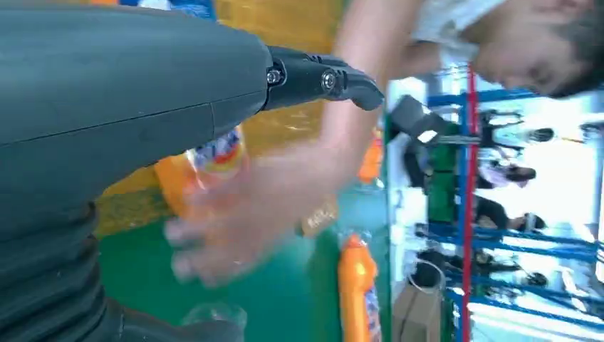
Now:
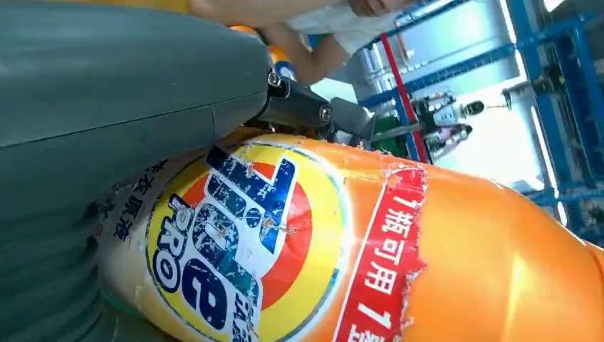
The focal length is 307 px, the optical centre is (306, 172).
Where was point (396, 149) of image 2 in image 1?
[446, 157]
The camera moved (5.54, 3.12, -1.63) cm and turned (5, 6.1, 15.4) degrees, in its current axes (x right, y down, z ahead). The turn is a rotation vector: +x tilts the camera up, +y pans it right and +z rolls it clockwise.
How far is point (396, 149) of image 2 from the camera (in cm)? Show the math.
Match in image 1: (446, 157)
Lens distortion: small
Corrected for the turn = (446, 157) rotated by (-5, -6.1, -15.4) degrees = (403, 153)
Shift in x = 403 - 396 = 7 px, too small to triangulate
Depth by eye ≈ 247.0 cm
